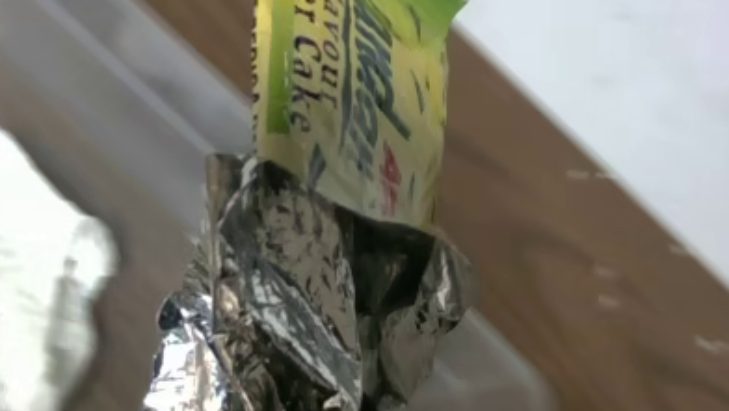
- Is the spot at (36, 160) in excess of 60 cm from the lens? Yes or no?
= no
- Which has the larger distance to the camera, the spot at (497, 12) or the spot at (90, 21)?
= spot at (497, 12)
- Is the camera more than 17 cm away from the spot at (668, 134)? Yes or no?
= yes
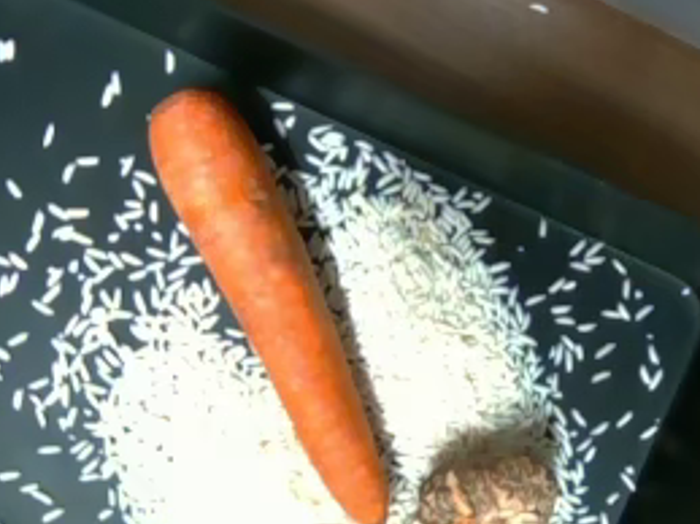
- Is the spot at (550, 330) in excess of 18 cm from the lens? Yes or no?
= yes
- Is the camera more than 10 cm away from the spot at (255, 365)? Yes or no?
= yes
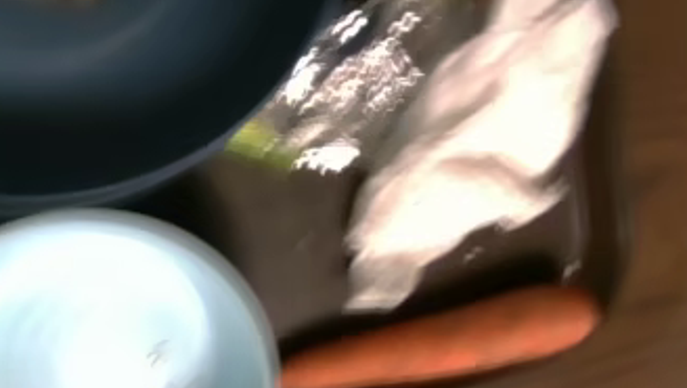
- Is the spot at (271, 166) in excess of 42 cm from the lens? Yes or no?
= no
- Is the camera more than 10 cm away from the spot at (457, 131)? Yes or no?
= yes
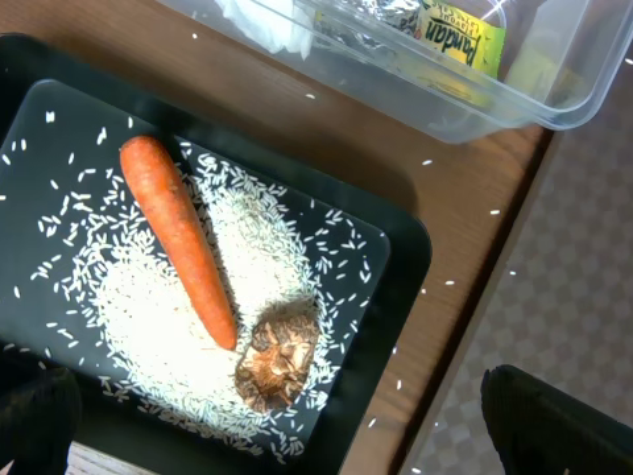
- Is the spot at (381, 38) in excess of 10 cm from the lens? Yes or no?
= yes
- Is the camera more than 39 cm away from the spot at (168, 449)? Yes or no?
= no
